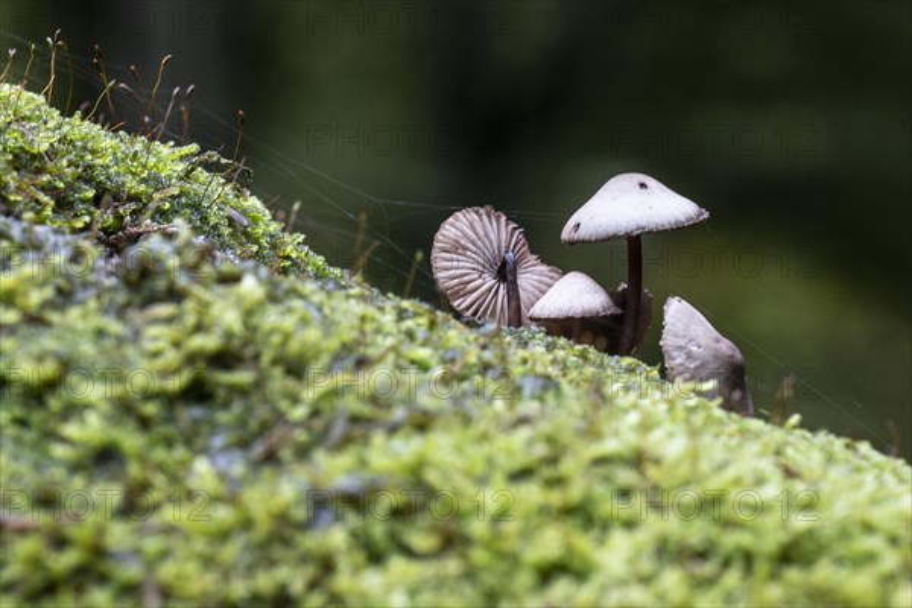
Would the mushroom at column 630, row 222 make it through a 0.65 inches-wide passage?
a: No b: Yes
Answer:
a
How far does the mushroom at column 630, row 222 lie from the point of view of this shot?
a: 5.7 inches b: 10.3 inches c: 18.4 inches d: 33.0 inches
Answer:
b
Depth estimate for the mushroom cluster at column 576, row 298, please.
a: 17.6 inches b: 10.7 inches
Answer:
b
Determine the length of the mushroom cluster at column 576, row 298.
a: 0.9 inches b: 3.0 inches c: 1.6 inches d: 5.5 inches
Answer:
b
